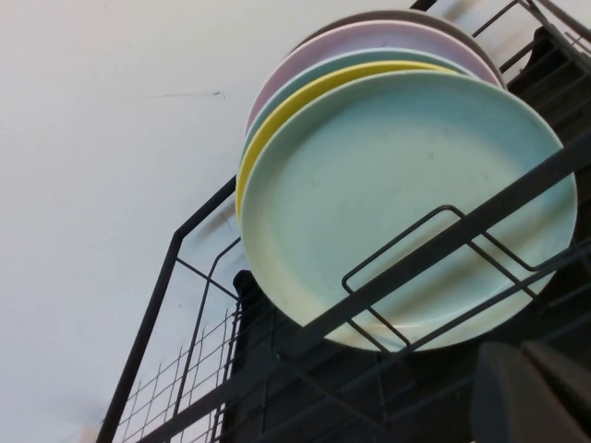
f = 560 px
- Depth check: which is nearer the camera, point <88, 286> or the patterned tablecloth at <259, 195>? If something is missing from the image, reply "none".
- none
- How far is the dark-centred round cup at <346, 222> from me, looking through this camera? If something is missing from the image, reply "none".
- none
